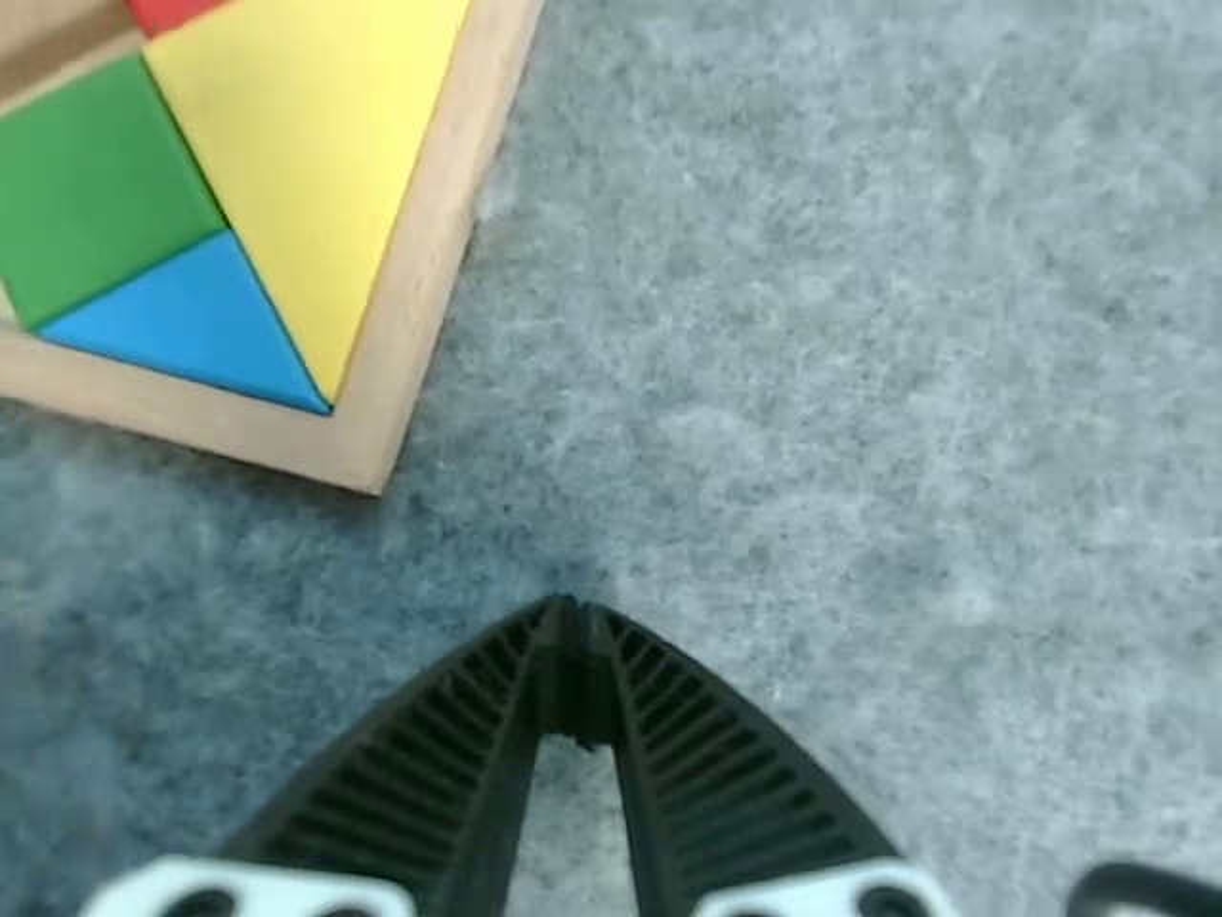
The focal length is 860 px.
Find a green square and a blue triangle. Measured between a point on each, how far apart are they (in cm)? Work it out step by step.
Green square: at (104, 190), depth ≈ 13.1 cm
Blue triangle: at (197, 319), depth ≈ 12.9 cm
Difference across the image ≈ 2.6 cm
Depth difference = 13.1 - 12.9 = 0.2 cm
Distance = √(difference across the image² + depth difference²) = √(2.6² + 0.2²) = 2.6 cm
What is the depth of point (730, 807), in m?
0.09
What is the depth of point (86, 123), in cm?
13.3
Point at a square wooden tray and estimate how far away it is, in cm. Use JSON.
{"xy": [52, 39], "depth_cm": 13.7}
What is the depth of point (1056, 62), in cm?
14.9
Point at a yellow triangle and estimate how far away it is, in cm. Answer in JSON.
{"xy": [302, 100], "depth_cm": 13.5}
